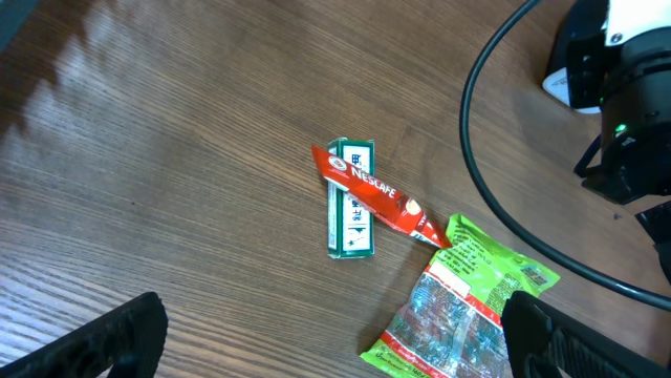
If a waterline drawn on the image rose steadily from its bottom edge, which of the green packet at (441, 340) or the red coffee stick sachet at (390, 205) would it reach first?
the green packet
If the photo were rotated a quarter turn counterclockwise, would the green packet at (441, 340) end up nearer the bottom or top?
top
